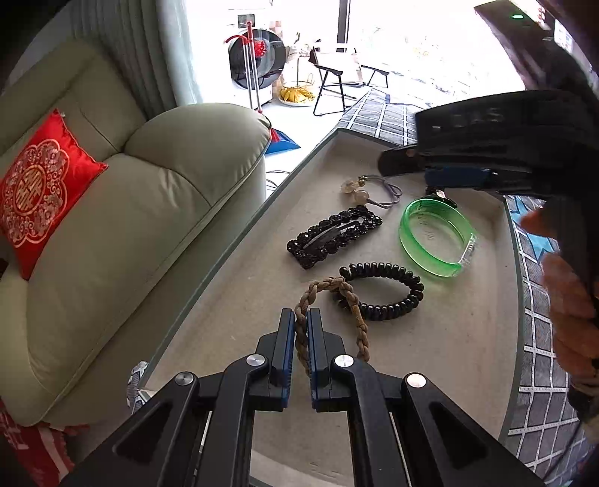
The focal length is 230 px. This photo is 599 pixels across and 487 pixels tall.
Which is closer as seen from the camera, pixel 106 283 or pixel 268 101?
pixel 106 283

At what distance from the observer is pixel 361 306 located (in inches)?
5.45

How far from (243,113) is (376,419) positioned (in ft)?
1.769

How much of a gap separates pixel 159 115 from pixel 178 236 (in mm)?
457

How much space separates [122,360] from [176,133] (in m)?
0.486

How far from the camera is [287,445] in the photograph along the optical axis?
0.329ft

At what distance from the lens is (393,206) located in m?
0.199

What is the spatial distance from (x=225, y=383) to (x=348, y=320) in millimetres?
94

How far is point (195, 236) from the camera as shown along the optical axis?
15.98 inches

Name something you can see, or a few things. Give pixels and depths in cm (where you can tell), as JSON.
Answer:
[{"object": "pale green armchair", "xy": [131, 225], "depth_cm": 31.2}, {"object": "green bangle", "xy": [436, 240]}, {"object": "beige drawer", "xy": [449, 356], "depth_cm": 12.6}, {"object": "black spiral hair tie", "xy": [389, 292]}, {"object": "black beaded hair clip", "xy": [333, 236], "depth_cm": 17.1}, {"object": "brown braided hair tie", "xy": [333, 292]}]

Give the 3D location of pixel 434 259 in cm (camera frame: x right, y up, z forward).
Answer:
(9.8, -0.2, 15.1)

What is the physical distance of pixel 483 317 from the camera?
139mm

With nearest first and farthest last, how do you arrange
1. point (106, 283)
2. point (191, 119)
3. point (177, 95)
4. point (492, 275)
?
point (492, 275) < point (106, 283) < point (191, 119) < point (177, 95)

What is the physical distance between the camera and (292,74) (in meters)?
1.543

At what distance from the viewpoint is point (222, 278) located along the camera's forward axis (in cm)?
13.8

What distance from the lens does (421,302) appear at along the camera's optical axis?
14.8 cm

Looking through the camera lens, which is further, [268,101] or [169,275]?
[268,101]

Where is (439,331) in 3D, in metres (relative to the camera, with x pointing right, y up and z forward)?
(0.097, -0.053, 0.136)
